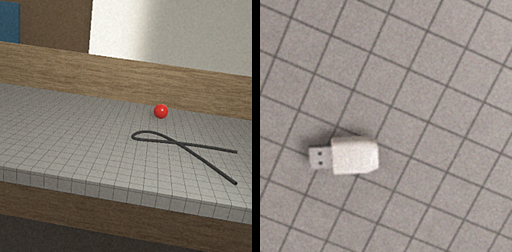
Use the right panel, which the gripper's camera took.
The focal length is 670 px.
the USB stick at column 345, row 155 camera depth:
34.2 cm
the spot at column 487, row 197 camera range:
36.4 cm
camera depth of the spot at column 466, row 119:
34.9 cm
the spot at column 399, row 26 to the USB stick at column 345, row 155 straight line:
7.0 cm
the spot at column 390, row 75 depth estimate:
34.0 cm
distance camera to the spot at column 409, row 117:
34.8 cm
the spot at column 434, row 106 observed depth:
34.6 cm
